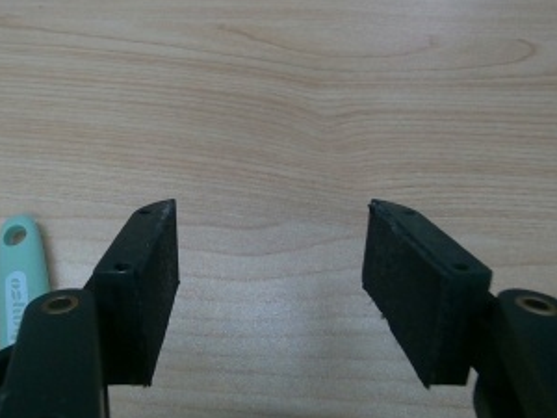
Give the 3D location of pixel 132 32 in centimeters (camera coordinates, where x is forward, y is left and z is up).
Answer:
(17.9, 6.8, 8.2)

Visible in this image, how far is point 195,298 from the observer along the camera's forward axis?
134 millimetres

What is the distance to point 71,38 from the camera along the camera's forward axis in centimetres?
17.7

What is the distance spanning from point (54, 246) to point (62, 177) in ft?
0.09

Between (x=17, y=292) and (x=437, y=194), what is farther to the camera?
(x=437, y=194)

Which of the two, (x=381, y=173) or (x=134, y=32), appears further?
(x=134, y=32)

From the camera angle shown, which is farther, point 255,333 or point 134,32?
point 134,32

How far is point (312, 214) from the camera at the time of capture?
14.8cm

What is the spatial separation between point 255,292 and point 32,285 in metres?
0.07

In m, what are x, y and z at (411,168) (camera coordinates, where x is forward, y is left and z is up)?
(0.159, -0.050, 0.016)

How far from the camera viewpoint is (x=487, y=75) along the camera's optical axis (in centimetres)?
18.0

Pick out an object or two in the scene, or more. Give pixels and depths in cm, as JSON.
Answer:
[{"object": "spatula", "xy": [17, 279], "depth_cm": 12.4}]

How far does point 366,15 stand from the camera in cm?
19.0

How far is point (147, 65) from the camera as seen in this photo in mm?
172

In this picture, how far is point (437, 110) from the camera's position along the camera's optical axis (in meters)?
0.17

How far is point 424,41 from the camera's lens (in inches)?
7.31

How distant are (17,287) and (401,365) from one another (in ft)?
0.41

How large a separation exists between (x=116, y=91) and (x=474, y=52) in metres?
0.16
